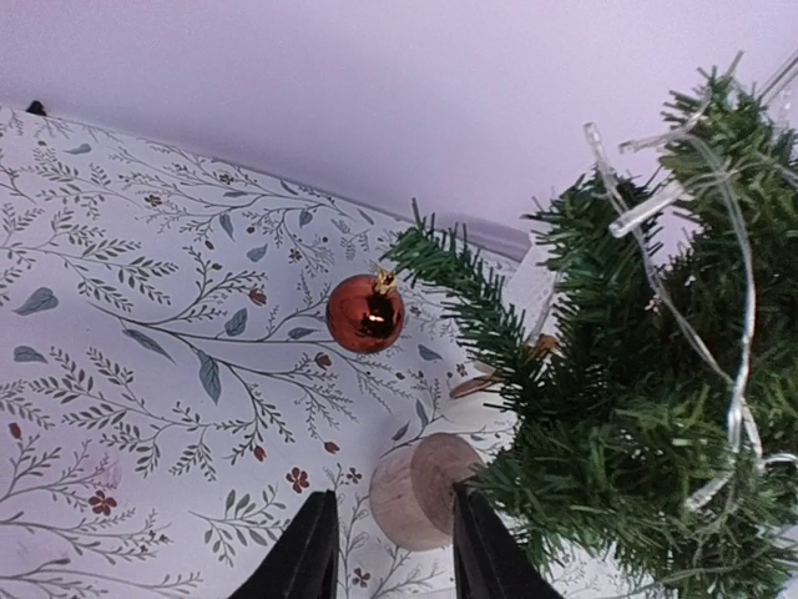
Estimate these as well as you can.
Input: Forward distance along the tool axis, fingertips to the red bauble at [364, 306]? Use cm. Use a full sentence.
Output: For the fingertips to be even with the red bauble at [364, 306], the arm must advance 15 cm.
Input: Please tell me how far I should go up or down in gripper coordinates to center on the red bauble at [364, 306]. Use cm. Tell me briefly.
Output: Move the gripper 2 cm down.
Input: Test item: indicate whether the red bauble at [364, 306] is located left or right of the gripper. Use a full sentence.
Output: Compared with the jaws, the red bauble at [364, 306] is off to the left.
